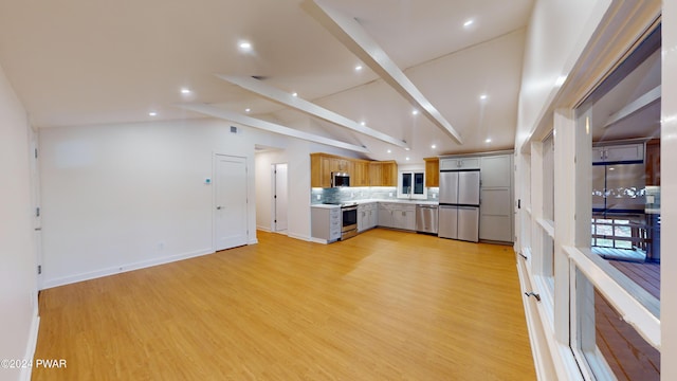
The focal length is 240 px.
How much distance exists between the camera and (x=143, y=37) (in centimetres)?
169

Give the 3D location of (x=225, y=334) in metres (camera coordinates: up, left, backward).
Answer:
(-1.42, 1.11, -2.36)

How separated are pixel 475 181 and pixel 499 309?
383 centimetres

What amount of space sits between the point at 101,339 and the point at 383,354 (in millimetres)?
2691

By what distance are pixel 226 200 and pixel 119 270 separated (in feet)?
6.94

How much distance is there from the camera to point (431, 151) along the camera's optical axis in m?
6.58

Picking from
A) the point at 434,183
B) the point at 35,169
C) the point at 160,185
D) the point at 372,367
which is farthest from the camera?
the point at 434,183

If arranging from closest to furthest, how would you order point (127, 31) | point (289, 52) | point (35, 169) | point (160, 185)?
1. point (127, 31)
2. point (289, 52)
3. point (35, 169)
4. point (160, 185)

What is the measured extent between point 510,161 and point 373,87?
379 cm

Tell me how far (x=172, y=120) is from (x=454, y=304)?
550 cm

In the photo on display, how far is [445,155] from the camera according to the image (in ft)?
21.2

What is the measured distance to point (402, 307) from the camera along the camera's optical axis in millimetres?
2850

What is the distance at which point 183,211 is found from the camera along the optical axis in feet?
15.5

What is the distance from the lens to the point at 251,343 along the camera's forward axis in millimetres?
2238

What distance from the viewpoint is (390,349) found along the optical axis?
213 centimetres

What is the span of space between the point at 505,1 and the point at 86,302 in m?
5.75

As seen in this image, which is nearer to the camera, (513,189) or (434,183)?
(513,189)

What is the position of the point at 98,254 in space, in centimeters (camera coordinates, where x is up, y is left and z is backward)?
(-103, 386, -388)

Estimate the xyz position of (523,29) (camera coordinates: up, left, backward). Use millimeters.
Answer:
(1869, -2139, -2787)

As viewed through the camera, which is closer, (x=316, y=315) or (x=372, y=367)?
(x=372, y=367)

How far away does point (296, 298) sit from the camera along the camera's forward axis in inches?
121

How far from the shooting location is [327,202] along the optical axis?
22.1 feet
